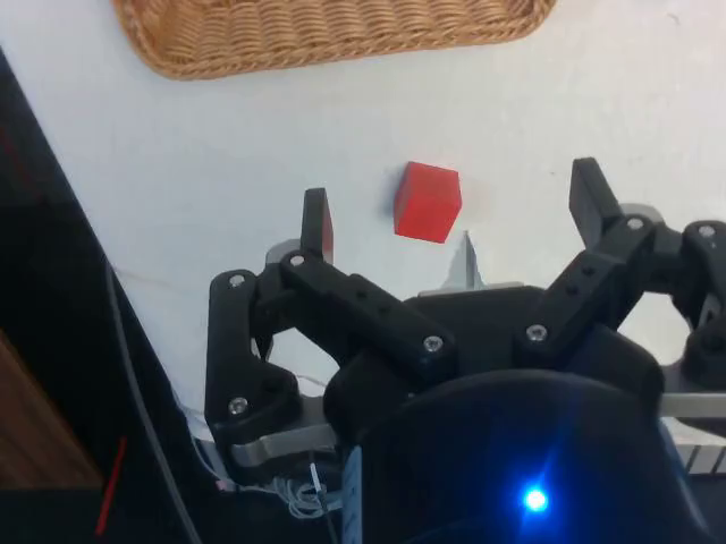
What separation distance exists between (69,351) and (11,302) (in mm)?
130

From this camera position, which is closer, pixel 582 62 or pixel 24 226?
pixel 582 62

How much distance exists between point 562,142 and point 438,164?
111 mm

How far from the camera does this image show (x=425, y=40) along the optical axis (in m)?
0.49

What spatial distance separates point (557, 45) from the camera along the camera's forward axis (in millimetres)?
555

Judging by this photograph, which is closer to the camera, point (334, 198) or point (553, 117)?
point (553, 117)

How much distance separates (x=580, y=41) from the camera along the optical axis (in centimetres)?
55.2

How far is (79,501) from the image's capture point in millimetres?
1125

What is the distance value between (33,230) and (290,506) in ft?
1.87

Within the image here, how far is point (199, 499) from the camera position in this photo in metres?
1.09

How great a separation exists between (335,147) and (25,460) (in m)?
0.78

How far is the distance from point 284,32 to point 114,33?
0.489 feet

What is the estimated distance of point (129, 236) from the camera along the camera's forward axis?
706mm

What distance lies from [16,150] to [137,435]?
497mm

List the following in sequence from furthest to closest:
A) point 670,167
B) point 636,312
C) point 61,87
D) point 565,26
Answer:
point 636,312
point 670,167
point 61,87
point 565,26

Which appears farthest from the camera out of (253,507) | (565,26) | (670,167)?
(253,507)

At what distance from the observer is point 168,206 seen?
0.68 m

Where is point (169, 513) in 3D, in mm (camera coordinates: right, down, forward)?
(-310, 365, 1103)

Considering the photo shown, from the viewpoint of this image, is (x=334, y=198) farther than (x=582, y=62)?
Yes

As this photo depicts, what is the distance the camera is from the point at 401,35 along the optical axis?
0.49 m

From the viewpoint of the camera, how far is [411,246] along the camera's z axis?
71.1 centimetres

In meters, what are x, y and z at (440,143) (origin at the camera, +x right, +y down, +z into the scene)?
(0.068, -0.127, 0.622)

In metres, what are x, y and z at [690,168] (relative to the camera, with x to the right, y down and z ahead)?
(0.298, -0.107, 0.638)
